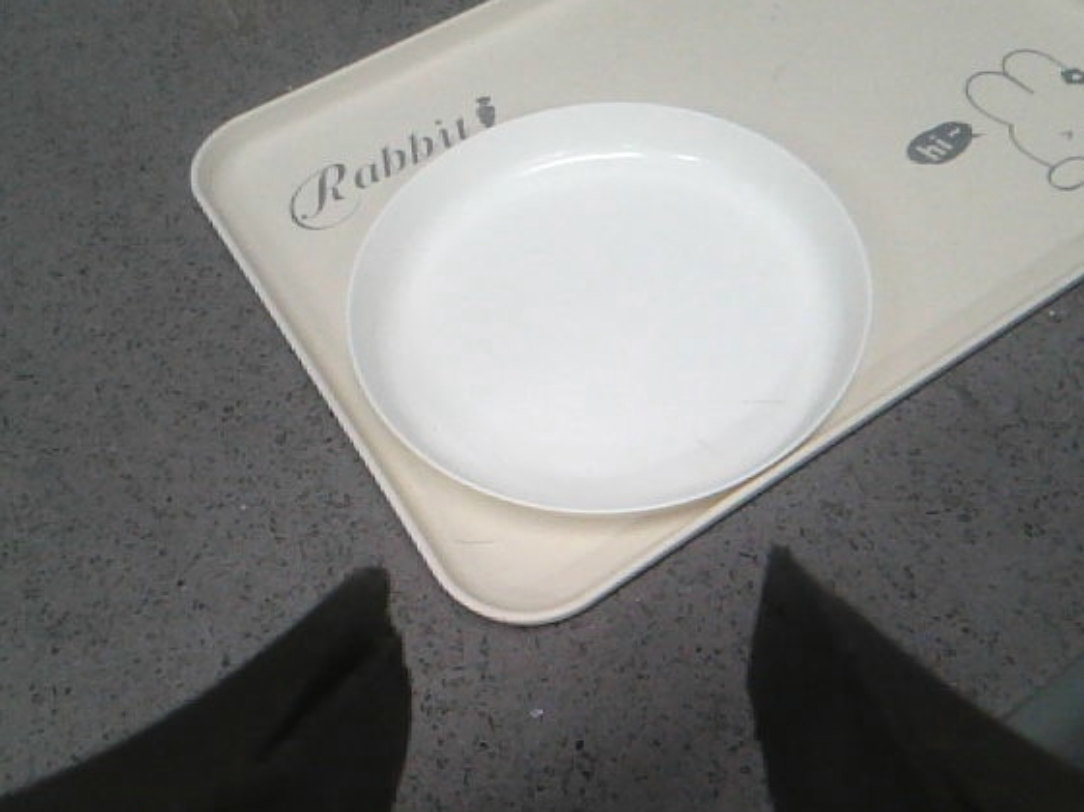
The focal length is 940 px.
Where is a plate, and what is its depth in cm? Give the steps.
Location: (613, 302)
Endpoints: (348, 308), (870, 308)
Span in the image = 870 - 348 = 522 px
Actual span ≈ 18.3 cm
Distance from the camera = focal length × actual span / span in the image = 940 × 18.3 / 522 = 33.0 cm
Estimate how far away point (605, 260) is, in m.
0.364
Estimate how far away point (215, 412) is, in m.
0.343
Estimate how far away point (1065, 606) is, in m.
0.287
